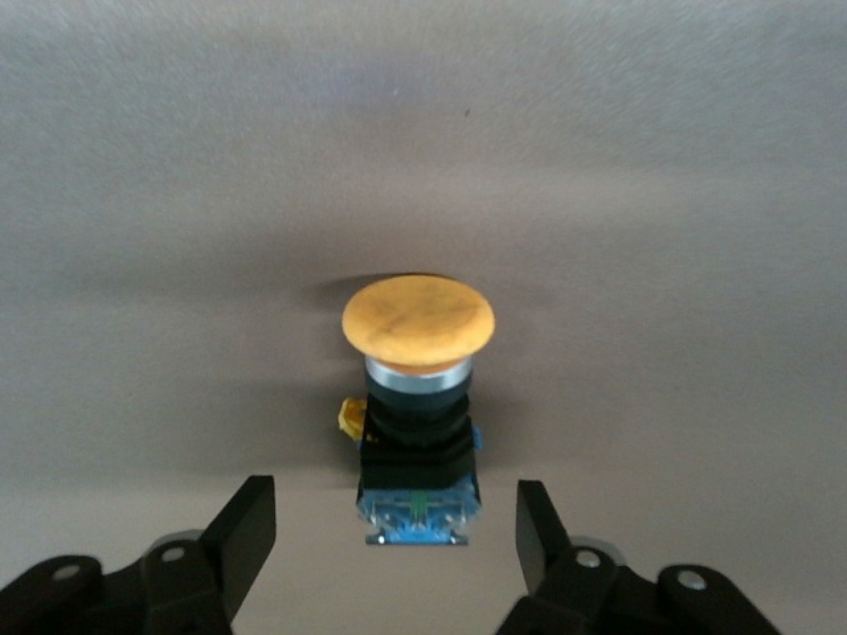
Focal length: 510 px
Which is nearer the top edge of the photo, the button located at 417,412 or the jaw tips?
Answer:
the button located at 417,412
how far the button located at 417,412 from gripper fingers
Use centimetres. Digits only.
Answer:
5.3
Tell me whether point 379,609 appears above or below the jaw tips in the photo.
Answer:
below
